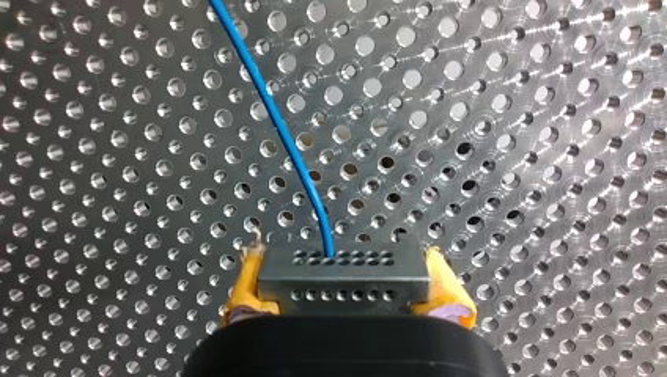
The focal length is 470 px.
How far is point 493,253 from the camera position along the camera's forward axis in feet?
0.84

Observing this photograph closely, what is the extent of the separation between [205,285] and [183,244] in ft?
0.09

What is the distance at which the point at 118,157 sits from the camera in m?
0.26

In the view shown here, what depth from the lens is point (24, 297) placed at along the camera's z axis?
29.6cm

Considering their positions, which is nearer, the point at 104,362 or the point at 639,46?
the point at 639,46

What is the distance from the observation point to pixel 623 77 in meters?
0.23

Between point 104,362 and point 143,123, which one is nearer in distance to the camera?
point 143,123

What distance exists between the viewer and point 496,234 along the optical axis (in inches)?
10.02

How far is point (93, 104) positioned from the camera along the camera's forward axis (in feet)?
0.84

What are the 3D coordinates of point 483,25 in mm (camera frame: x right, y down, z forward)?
(70, -83, 224)

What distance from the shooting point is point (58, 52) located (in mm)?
249

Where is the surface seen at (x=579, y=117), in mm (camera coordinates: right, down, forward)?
(119, -41, 231)

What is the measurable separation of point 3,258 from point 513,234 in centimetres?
29.9

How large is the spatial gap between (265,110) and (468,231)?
0.12 m

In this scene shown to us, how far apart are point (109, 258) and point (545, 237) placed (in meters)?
0.25

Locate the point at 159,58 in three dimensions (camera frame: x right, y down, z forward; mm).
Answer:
(-90, -74, 245)

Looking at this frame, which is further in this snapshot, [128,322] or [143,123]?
[128,322]

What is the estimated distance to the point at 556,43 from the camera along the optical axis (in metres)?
0.22

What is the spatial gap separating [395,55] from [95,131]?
16.6 cm

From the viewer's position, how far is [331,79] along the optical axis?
0.24 meters

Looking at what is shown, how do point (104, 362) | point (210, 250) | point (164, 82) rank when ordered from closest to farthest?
1. point (164, 82)
2. point (210, 250)
3. point (104, 362)

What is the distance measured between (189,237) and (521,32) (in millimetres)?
206

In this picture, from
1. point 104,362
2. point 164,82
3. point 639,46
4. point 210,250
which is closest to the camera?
point 639,46
